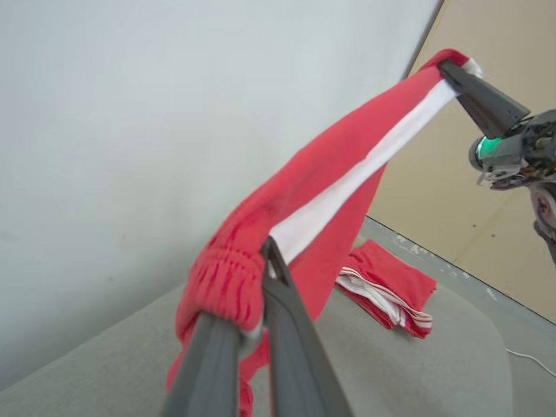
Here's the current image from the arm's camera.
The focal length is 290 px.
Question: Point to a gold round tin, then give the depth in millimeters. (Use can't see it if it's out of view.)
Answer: can't see it

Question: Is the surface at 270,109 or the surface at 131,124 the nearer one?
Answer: the surface at 131,124

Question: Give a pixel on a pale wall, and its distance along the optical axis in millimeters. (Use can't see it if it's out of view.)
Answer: 50,145, 290 mm

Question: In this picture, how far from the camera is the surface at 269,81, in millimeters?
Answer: 505 mm

